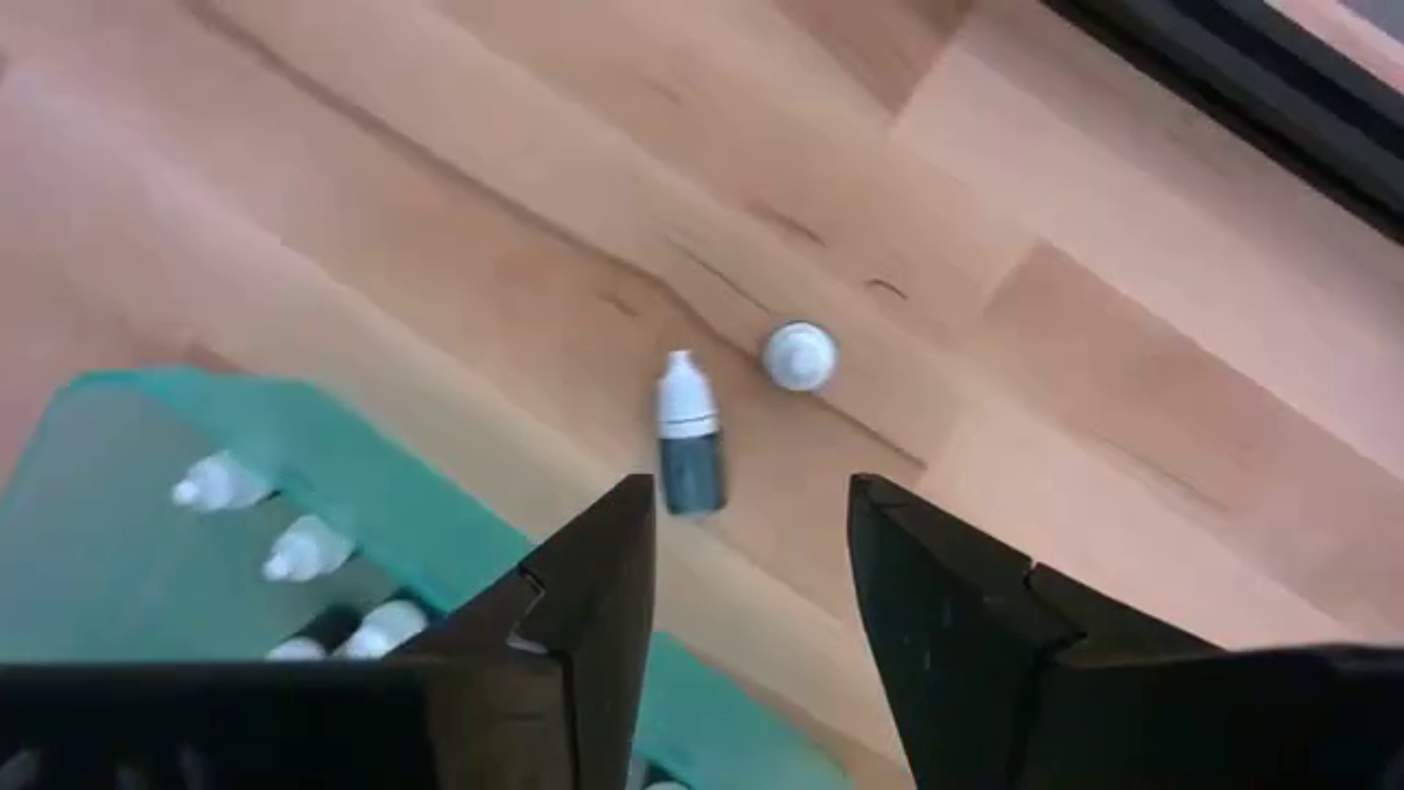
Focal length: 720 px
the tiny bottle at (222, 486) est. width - 14 mm
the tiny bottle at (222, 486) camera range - 193 mm
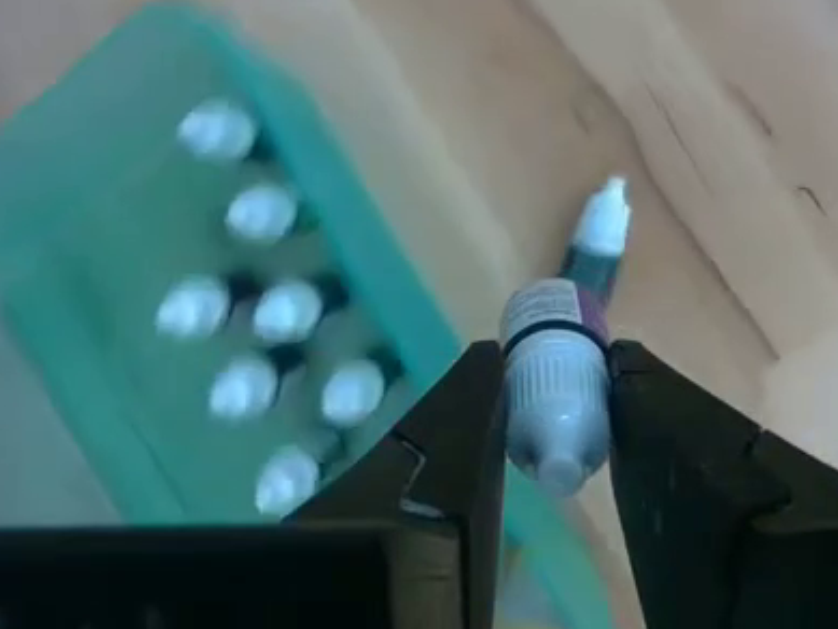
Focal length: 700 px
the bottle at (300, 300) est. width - 20 mm
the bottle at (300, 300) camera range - 231 mm
